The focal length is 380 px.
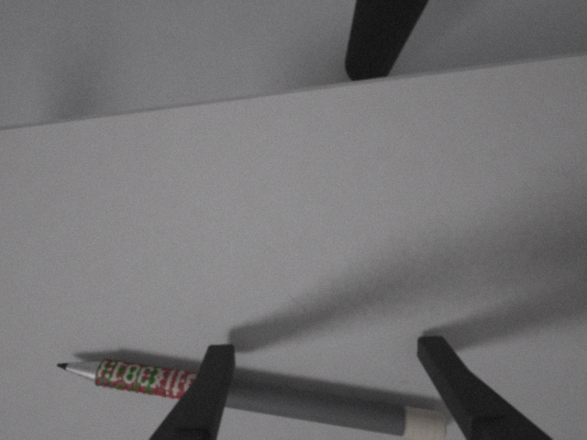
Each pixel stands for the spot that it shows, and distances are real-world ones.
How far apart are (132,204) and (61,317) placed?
0.053 m

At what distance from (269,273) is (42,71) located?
2.833ft

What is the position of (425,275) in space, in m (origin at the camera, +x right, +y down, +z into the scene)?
(0.048, 0.020, 0.139)

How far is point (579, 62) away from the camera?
0.133 metres

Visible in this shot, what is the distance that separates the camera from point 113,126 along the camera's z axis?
144 millimetres

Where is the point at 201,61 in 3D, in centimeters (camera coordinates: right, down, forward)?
(-18.2, -31.2, 74.9)

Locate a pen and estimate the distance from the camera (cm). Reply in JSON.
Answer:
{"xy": [270, 399], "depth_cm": 13.5}

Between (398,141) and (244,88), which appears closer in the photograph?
(398,141)

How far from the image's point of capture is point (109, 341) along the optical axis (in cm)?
14.7

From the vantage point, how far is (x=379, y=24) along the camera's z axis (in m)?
0.486

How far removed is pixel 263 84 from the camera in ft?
2.439

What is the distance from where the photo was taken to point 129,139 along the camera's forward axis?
0.144 meters

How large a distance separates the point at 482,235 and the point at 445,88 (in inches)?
2.14

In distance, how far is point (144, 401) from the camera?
14.8 centimetres

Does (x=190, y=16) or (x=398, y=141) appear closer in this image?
(x=398, y=141)

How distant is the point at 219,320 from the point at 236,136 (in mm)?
70

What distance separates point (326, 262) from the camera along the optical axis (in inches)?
5.55
